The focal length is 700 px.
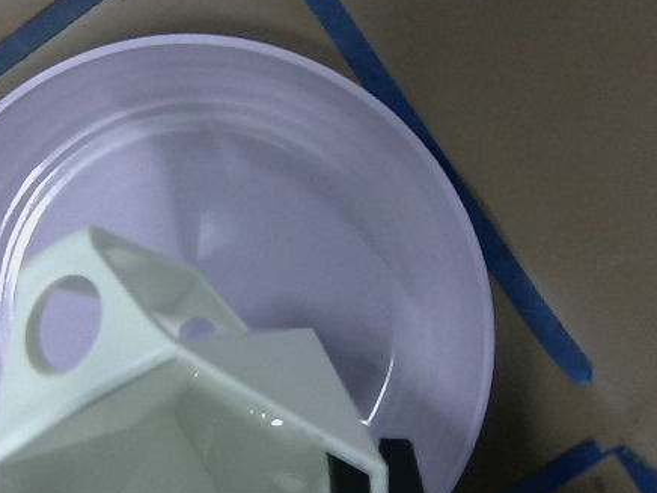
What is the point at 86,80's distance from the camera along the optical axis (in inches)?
9.11

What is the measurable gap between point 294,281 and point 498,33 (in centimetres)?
11.2

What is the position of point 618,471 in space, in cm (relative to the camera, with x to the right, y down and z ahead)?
(10.6, 8.2, 25.8)

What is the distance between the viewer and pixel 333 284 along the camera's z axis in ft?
0.814

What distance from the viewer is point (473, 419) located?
228 millimetres

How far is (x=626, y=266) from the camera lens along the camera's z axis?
248 mm

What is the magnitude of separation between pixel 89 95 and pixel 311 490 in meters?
0.147

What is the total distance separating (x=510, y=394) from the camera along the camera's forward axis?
10.04 inches

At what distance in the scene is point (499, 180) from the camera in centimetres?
24.5

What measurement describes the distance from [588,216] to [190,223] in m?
0.141

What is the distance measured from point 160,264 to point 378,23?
0.367ft

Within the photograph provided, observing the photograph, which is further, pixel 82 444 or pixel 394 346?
pixel 394 346

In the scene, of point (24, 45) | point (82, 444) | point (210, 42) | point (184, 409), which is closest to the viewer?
point (82, 444)

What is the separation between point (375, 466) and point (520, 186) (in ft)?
0.444

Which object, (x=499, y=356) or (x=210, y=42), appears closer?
(x=210, y=42)

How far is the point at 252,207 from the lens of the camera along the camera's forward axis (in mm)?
246

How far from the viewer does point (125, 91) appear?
236 millimetres

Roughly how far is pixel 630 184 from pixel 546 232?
0.110 feet

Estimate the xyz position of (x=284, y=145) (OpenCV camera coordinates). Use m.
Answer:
(-0.015, -0.035, 0.241)

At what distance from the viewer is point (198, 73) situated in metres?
0.232

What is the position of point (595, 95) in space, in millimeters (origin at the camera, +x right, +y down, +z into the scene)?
(93, -52, 240)

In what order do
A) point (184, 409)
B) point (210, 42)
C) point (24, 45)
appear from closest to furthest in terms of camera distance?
1. point (184, 409)
2. point (210, 42)
3. point (24, 45)

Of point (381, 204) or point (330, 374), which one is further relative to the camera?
point (381, 204)
